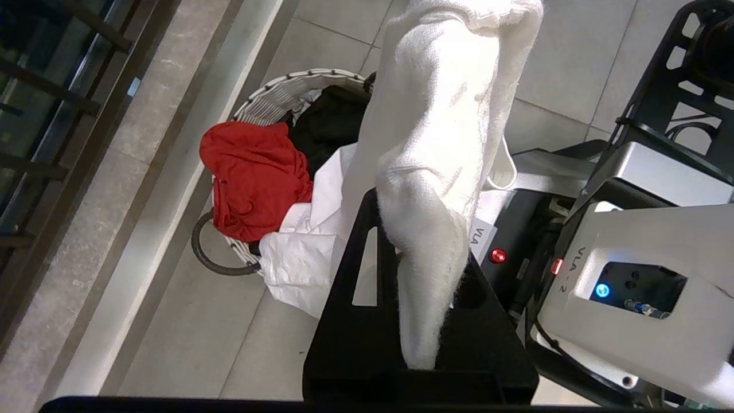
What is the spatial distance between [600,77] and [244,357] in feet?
3.77

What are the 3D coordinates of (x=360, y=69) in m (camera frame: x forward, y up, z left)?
(0.992, 0.376, 0.018)

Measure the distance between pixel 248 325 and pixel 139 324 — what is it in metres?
0.26

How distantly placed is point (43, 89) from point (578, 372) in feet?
2.77

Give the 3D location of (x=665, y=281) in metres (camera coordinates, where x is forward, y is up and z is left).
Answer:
(0.474, -0.091, -0.382)

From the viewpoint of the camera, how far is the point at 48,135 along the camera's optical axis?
0.66 meters

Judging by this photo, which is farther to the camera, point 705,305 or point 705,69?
point 705,69

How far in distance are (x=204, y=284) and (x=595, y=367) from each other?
0.86 metres

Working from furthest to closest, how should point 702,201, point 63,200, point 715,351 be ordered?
point 63,200 > point 702,201 > point 715,351

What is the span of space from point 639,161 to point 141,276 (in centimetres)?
97.0

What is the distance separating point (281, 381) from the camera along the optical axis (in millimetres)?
921

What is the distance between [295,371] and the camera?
0.92m

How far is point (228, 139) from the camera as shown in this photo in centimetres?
58.7

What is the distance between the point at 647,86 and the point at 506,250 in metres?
0.33

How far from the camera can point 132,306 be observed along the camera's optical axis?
86.6 cm

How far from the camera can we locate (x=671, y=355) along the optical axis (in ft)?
0.88

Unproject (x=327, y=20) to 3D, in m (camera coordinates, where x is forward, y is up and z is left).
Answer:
(1.009, 0.515, 0.109)

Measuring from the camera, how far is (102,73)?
0.67 metres

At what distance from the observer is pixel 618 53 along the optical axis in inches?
37.48

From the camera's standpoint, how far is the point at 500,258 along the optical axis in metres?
0.68

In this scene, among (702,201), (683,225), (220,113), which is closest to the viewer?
(683,225)

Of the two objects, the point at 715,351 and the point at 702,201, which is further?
the point at 702,201

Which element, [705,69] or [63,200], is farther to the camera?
[63,200]
